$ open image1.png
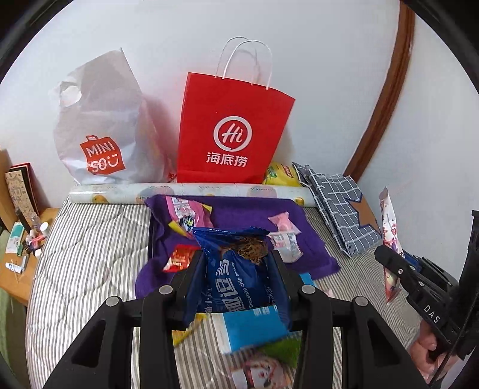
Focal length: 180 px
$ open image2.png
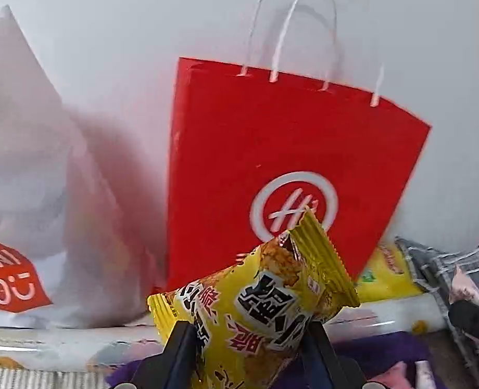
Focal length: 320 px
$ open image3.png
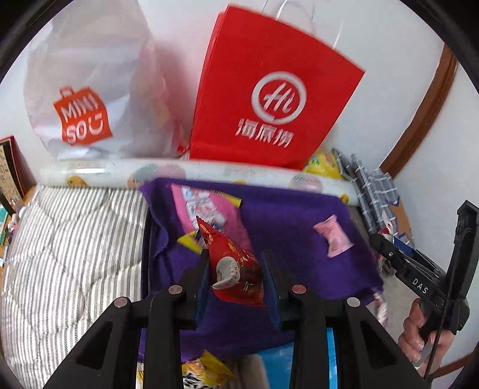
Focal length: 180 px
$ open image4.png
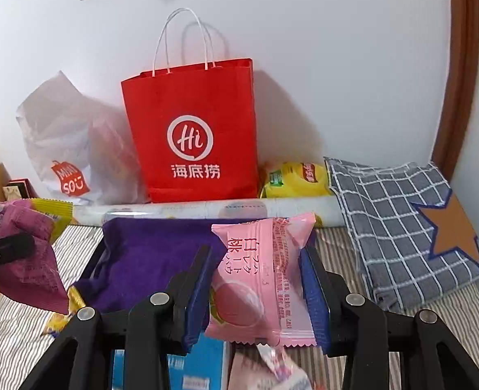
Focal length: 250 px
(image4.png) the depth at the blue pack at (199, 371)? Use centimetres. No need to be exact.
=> 20 cm
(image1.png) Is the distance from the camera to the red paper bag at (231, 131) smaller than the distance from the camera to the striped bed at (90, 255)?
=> no
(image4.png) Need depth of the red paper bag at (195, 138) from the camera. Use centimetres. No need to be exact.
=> 42 cm
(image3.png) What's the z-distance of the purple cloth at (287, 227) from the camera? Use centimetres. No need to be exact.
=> 27 cm
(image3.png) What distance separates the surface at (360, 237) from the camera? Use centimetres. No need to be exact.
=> 27 cm
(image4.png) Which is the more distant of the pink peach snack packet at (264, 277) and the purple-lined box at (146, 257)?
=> the purple-lined box
